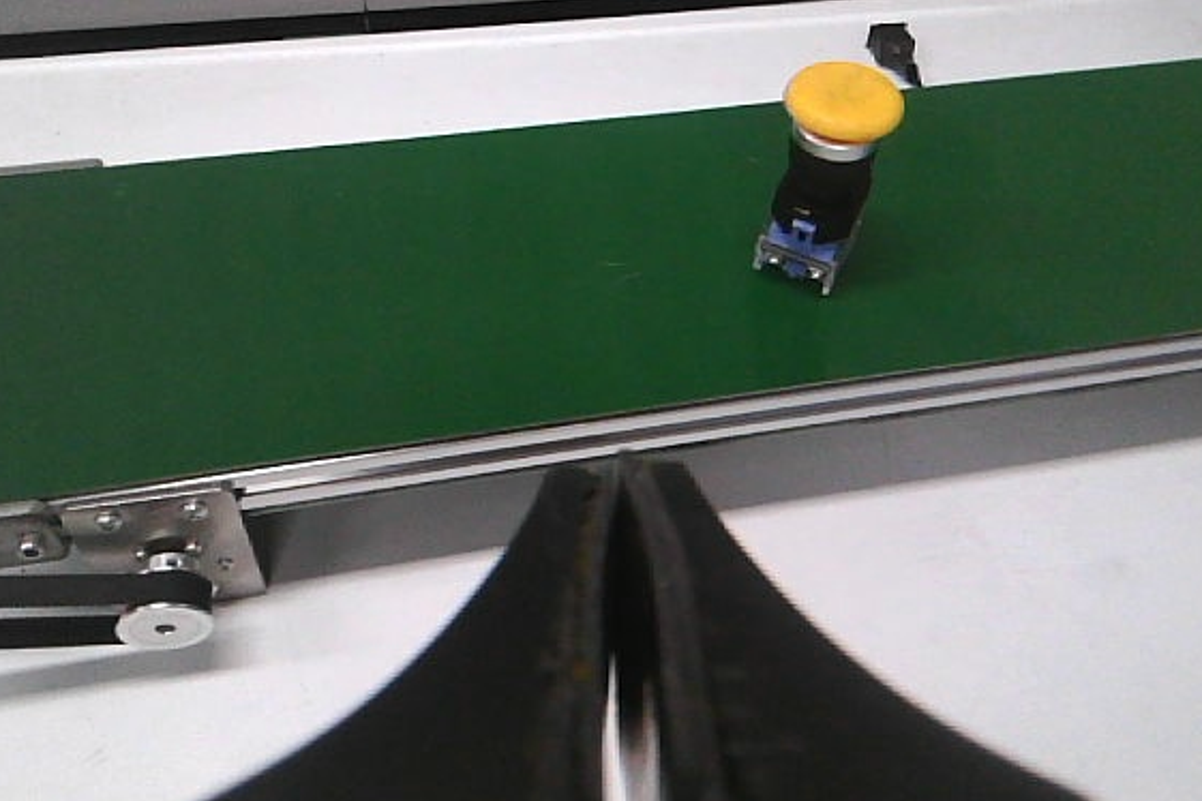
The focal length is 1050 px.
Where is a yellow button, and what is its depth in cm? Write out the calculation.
Position in the image: (845, 103)
Endpoints: (785, 102), (903, 102)
Apparent size = 903 - 785 = 118 px
True size ~ 3.6 cm
Depth = focal length * true size / apparent size = 1050 * 3.6 / 118 = 32.0 cm
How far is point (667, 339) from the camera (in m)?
0.360
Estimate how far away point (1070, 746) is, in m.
0.342
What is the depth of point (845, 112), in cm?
31.7
